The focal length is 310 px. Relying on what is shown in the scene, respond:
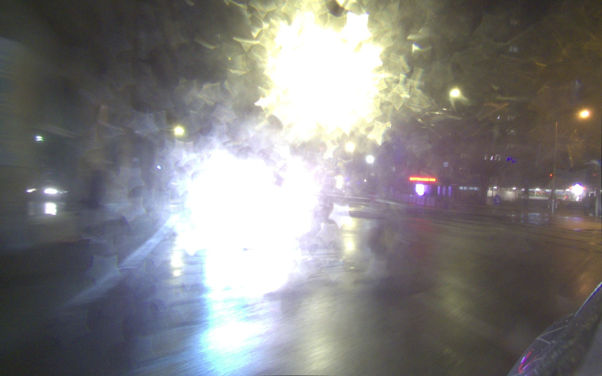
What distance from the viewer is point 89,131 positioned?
9006mm

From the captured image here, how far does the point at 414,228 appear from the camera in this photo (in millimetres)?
10844

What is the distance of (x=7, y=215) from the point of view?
5.62 metres

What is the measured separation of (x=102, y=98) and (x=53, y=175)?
111 inches

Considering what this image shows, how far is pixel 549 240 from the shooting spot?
9070mm

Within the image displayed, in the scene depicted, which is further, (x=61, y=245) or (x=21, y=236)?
(x=61, y=245)

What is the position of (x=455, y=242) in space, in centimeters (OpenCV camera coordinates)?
(437, 154, 861)

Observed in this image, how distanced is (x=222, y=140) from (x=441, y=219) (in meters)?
28.2

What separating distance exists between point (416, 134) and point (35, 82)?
59398 mm

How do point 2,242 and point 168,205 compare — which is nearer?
point 2,242

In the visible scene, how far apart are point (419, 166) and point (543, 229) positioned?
48.4 m

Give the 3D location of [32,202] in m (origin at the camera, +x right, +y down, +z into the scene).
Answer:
(-5.41, 0.36, 6.37)

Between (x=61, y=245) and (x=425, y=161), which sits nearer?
(x=61, y=245)

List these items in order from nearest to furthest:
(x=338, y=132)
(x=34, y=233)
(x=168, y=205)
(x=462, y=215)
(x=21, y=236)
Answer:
(x=21, y=236), (x=34, y=233), (x=462, y=215), (x=168, y=205), (x=338, y=132)

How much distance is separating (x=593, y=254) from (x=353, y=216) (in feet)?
30.0

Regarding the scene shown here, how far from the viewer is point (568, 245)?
8.26m

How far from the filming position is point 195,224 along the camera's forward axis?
11.7 metres

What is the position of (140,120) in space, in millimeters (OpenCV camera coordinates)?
(-7934, -3116, 15779)

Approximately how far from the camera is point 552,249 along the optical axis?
764 cm

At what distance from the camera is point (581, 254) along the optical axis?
7.10 metres

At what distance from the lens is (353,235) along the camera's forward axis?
9568 millimetres

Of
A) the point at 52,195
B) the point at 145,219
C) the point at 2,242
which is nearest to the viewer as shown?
the point at 2,242

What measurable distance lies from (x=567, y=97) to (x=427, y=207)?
30.6m
